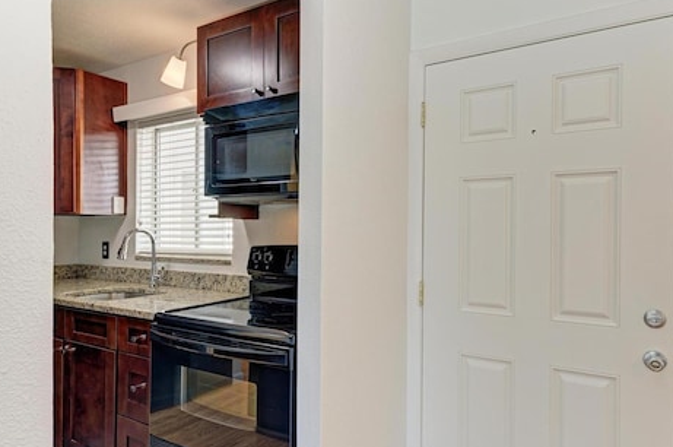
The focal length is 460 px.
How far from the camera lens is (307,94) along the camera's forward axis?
5.18 feet

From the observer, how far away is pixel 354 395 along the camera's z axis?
1.70 metres

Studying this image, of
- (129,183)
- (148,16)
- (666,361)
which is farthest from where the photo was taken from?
(129,183)

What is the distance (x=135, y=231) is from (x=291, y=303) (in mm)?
1343

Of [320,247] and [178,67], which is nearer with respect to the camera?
[320,247]

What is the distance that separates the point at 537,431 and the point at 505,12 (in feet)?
5.45

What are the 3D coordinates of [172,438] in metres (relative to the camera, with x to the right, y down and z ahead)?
(-0.68, 0.89, 1.93)

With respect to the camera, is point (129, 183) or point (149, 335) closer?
point (149, 335)

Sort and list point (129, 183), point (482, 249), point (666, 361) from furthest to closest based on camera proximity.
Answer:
point (129, 183), point (482, 249), point (666, 361)

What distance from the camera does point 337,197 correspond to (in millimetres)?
1617

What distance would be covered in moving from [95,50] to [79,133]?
0.53 m

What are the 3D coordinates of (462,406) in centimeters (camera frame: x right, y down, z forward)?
(54, 78, 194)

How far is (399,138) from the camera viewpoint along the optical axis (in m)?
2.01

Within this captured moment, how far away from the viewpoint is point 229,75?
2181mm

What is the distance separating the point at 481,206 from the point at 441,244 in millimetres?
237

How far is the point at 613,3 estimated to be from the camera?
5.35ft

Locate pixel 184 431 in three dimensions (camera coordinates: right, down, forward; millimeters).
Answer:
(-617, 850, 1895)

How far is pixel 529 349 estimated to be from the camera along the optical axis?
179cm

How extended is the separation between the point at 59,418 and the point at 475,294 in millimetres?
2293

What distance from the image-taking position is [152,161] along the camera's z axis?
310 centimetres

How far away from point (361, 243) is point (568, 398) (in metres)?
0.98

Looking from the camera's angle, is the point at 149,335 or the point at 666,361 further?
the point at 149,335

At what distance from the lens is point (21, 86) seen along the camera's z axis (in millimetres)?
779
